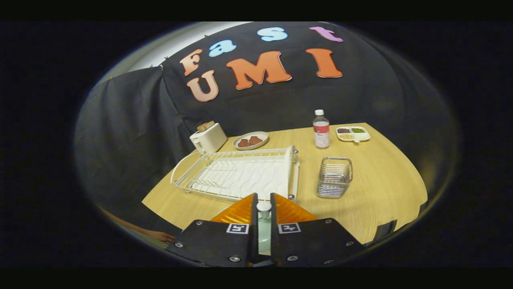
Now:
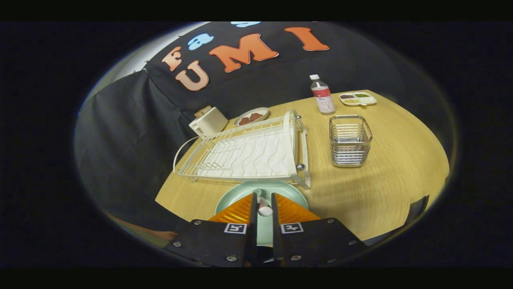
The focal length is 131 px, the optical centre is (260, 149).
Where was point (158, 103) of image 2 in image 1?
[163, 105]
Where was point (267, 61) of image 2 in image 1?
[278, 83]
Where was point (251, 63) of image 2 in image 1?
[263, 84]
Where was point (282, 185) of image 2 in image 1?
hidden
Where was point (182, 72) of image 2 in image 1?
[195, 79]
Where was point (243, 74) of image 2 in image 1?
[253, 93]
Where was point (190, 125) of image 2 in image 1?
[191, 138]
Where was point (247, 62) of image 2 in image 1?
[260, 81]
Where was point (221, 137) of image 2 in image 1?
[221, 156]
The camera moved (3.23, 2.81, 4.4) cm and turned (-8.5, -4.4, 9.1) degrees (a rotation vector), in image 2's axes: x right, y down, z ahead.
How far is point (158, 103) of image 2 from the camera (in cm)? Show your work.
Same point in image 1: (163, 105)
Lens distortion: too large to triangulate
Depth by eye ~ 83.6 cm
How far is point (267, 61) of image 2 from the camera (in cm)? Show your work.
Same point in image 1: (278, 83)
Lens distortion: too large to triangulate
Depth by eye ~ 56.3 cm
